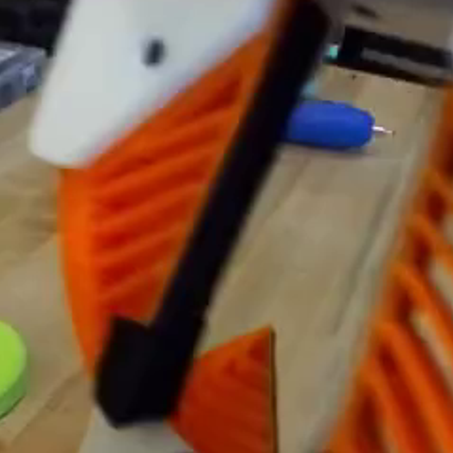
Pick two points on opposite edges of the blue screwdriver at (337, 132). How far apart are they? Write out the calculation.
True size ~ 4.4 cm
Endpoints: (336, 148), (341, 103)
Size in the image = sqrt((341 - 336)**2 + (148 - 103)**2) = 45 px
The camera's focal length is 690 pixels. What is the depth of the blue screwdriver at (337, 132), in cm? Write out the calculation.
Distance = focal length * true size / size in the image = 690 * 4.4 / 45 = 67.5 cm
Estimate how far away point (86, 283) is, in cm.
16.2
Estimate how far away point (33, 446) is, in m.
0.359
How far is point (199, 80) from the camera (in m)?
0.147
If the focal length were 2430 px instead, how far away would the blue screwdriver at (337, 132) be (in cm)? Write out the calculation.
Distance = focal length * true size / size in the image = 2430 * 4.4 / 45 = 237.6 cm
